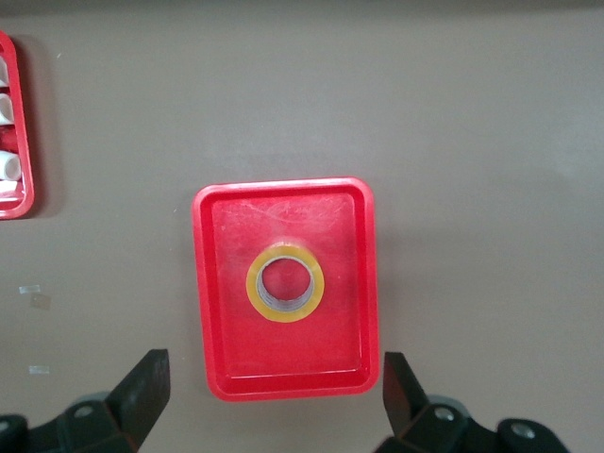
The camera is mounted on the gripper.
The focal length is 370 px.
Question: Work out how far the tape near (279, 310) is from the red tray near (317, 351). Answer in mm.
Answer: 110mm

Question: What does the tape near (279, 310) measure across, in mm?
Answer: 110mm

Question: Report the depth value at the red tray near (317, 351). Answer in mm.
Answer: 582mm

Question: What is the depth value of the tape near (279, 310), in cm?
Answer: 52.7cm

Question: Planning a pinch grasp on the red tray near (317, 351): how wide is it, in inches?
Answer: 10.3in

